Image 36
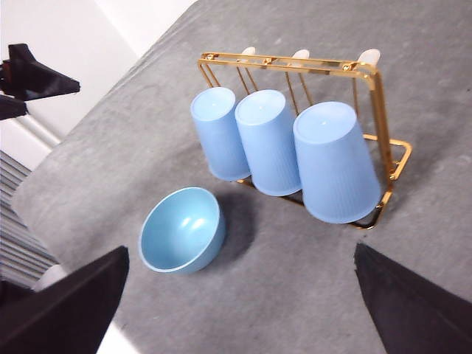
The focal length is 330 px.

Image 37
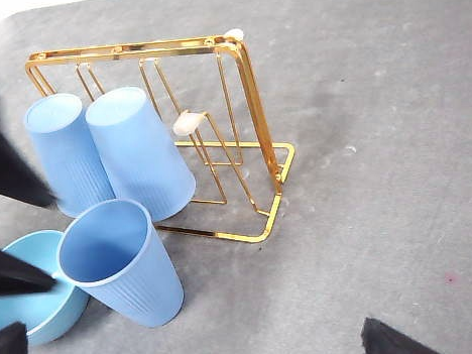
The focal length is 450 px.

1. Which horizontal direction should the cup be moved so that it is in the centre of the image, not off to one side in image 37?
Right
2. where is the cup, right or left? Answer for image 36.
Right
